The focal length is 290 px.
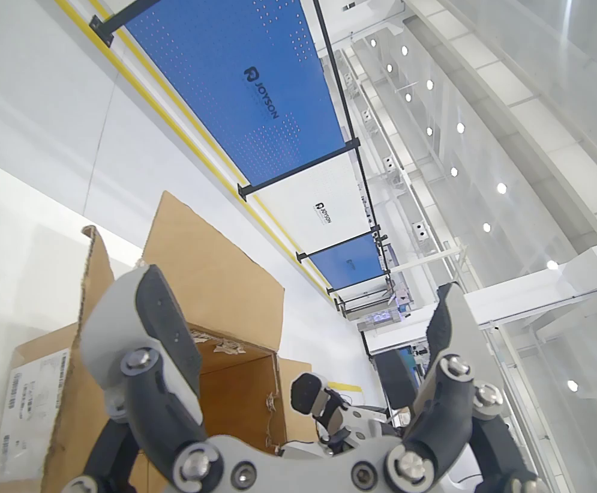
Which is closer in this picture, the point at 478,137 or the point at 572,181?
the point at 572,181

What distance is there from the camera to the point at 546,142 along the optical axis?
5.241m

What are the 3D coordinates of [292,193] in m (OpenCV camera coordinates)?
(-0.054, -0.515, 2.845)

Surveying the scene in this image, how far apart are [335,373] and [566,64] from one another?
6.520 metres

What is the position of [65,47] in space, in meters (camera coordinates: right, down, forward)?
(-1.076, -0.915, 1.331)

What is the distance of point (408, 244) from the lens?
23.672 ft

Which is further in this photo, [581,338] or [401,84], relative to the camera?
[401,84]

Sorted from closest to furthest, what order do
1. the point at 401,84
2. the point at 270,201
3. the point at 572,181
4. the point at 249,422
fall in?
the point at 249,422 → the point at 270,201 → the point at 572,181 → the point at 401,84

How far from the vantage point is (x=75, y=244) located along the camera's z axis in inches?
15.26

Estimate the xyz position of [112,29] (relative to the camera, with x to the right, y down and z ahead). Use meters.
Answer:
(-1.024, -1.193, 1.610)

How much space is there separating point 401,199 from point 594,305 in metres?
4.592

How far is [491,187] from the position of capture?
6486 millimetres

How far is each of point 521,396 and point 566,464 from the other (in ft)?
5.120

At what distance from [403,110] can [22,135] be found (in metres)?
8.858

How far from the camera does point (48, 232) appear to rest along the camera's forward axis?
1.182 feet

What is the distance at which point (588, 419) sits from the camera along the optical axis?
192.58 inches

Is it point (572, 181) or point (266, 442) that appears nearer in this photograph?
point (266, 442)

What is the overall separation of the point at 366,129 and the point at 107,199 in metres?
7.582

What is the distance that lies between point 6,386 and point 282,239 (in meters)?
3.128

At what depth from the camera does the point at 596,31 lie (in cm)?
400.5

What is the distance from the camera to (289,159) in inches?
99.06

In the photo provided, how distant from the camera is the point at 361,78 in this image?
803.3cm

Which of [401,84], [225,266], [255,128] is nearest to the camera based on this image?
[225,266]
